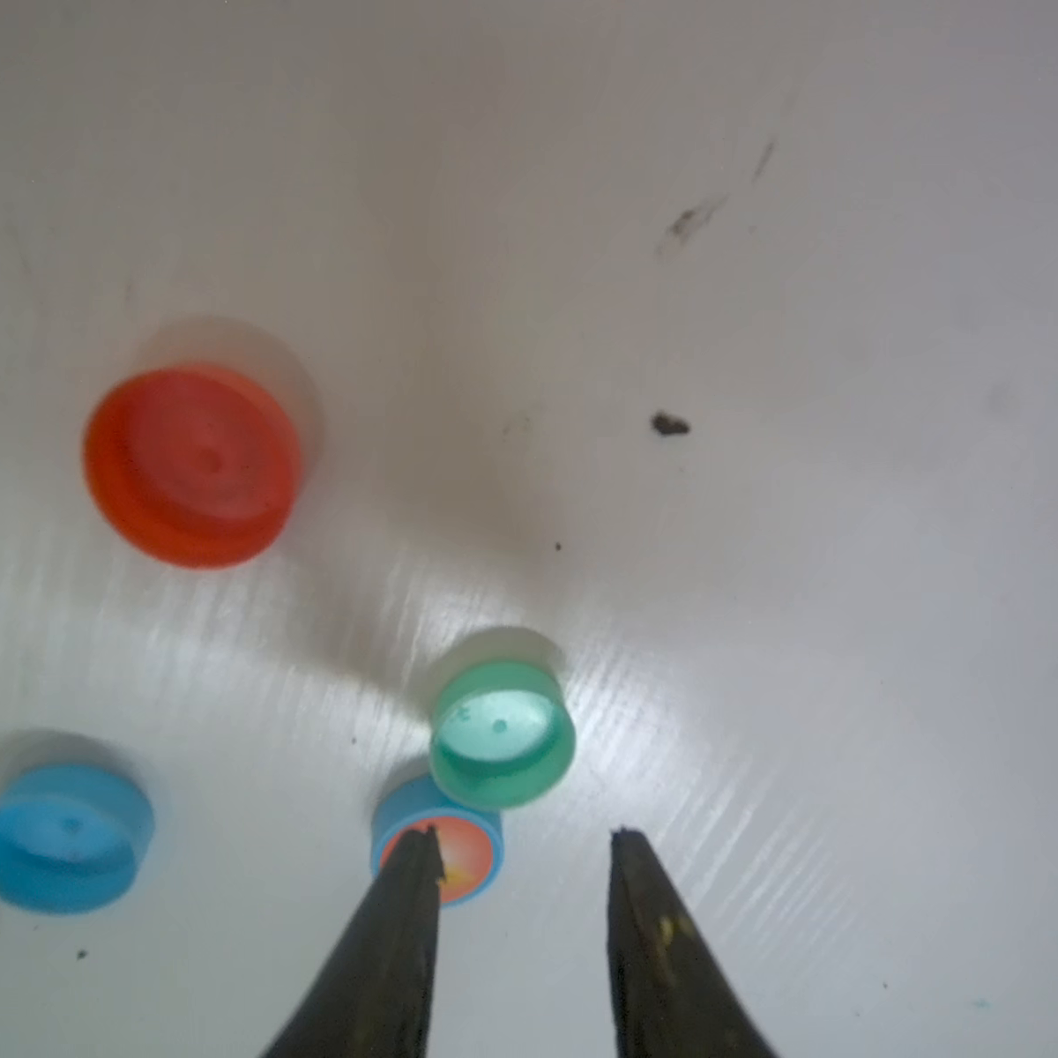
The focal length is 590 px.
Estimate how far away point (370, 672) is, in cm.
10.3
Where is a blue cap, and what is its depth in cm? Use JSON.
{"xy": [59, 843], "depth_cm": 10.6}
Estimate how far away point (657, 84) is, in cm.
7.7
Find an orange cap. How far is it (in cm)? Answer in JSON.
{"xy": [194, 460], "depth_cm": 8.4}
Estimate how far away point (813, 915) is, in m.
0.151
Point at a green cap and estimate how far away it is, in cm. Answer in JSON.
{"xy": [500, 718], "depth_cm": 10.9}
